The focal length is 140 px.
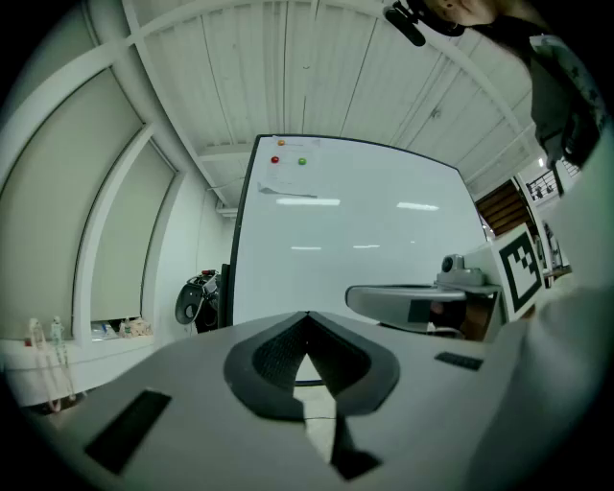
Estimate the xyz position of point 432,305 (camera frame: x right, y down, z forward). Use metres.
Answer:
(0.095, 0.047, 0.086)

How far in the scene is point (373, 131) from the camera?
1433mm

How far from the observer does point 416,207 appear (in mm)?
498

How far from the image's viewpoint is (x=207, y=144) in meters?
1.555

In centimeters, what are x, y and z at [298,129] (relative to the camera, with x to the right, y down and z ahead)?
(-10.8, -139.3, 149.6)

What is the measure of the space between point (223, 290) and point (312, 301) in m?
0.249

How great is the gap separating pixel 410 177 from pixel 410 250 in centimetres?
36.2

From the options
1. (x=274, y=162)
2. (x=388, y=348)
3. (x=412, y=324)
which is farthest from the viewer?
(x=274, y=162)

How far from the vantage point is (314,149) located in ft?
1.783

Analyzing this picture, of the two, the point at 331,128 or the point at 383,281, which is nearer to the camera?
the point at 383,281

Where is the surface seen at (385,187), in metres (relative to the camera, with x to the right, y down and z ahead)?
(0.305, -0.223, 0.511)

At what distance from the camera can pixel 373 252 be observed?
16.88 inches

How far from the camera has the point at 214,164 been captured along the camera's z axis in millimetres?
1930

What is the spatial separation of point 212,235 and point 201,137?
72.62 inches

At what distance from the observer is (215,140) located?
152.8 centimetres

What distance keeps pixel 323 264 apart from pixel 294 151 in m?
0.467

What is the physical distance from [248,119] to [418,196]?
6.252 feet

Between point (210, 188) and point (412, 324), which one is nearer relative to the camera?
point (412, 324)

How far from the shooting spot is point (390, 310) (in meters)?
0.101

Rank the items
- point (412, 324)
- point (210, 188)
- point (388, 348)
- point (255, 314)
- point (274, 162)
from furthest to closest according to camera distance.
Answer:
point (210, 188)
point (274, 162)
point (255, 314)
point (412, 324)
point (388, 348)

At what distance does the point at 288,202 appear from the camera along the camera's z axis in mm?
455

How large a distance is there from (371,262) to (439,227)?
0.387 m
